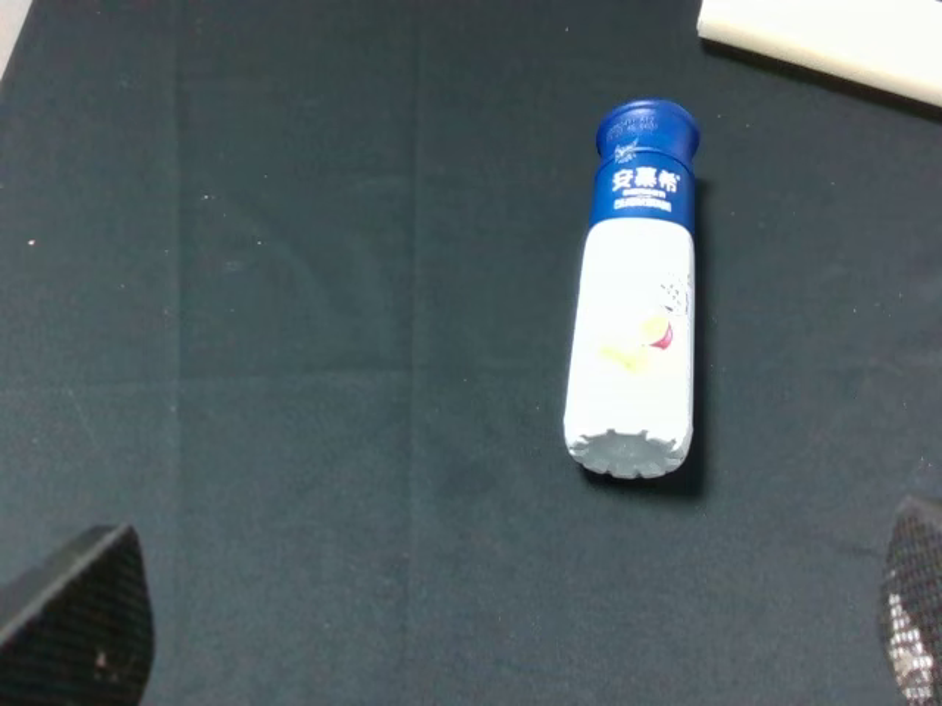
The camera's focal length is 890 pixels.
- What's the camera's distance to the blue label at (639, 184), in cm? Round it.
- approximately 40 centimeters
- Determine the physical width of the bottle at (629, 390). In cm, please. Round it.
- approximately 5 centimeters
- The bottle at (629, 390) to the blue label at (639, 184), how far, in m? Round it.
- approximately 0.11 meters
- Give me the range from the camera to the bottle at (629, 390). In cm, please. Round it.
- approximately 34 centimeters
